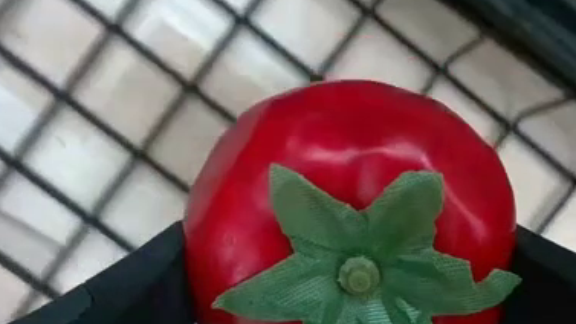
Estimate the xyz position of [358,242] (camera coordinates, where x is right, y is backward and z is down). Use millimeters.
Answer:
(11, -79, 13)

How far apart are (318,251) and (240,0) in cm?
9.6

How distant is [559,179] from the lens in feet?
0.51

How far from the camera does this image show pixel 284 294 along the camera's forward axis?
8.0cm

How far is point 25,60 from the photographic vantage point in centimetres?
15.0

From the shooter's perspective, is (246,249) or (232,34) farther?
(232,34)

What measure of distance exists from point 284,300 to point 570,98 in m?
0.12

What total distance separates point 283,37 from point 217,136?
0.04 metres

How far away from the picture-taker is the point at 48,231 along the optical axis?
15.3 centimetres

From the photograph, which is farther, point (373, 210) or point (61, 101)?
point (61, 101)

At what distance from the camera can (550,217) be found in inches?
6.14

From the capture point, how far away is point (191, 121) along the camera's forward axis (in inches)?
6.00

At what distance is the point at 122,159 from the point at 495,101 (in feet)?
0.38

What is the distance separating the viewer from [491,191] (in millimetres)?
86

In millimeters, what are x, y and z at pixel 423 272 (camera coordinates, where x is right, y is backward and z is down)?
(22, -78, 18)

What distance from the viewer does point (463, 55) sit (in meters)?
0.15

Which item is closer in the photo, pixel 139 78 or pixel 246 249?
pixel 246 249

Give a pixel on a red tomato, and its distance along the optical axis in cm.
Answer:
[349, 243], 8.0 cm
